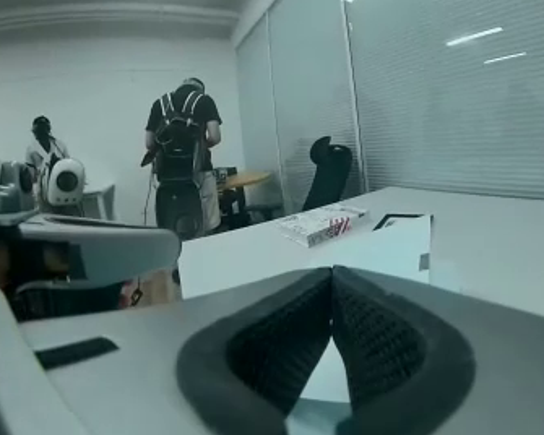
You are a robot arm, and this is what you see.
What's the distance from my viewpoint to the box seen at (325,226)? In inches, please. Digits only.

27.0

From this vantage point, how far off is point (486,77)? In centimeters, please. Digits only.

54.9

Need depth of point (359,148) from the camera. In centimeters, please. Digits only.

125.5

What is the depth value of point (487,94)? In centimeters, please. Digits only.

57.0

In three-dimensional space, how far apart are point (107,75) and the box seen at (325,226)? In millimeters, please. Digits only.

3267

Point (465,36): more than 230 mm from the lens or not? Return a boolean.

True

